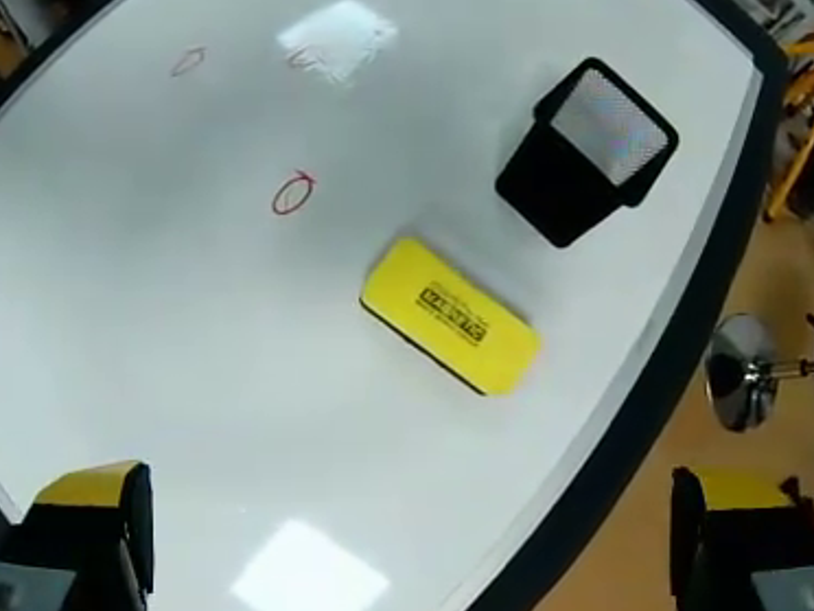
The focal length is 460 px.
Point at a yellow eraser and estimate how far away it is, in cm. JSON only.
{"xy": [416, 294], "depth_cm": 27.8}
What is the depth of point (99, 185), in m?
0.295
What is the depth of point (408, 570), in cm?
25.9
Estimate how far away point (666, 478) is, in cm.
107.8
